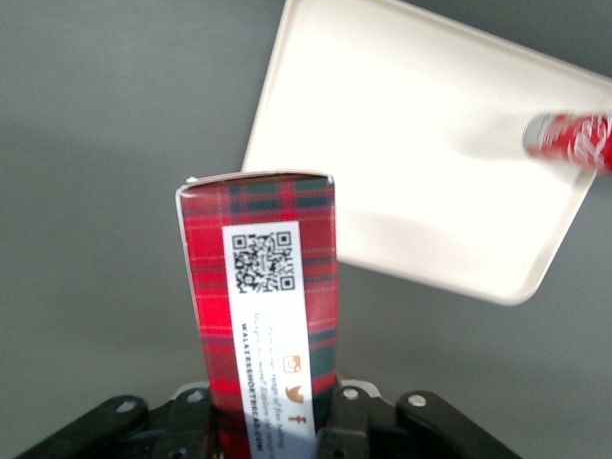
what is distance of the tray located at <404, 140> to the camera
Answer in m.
0.420m
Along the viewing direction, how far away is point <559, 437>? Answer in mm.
560mm
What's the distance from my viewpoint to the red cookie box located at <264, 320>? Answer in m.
0.113m
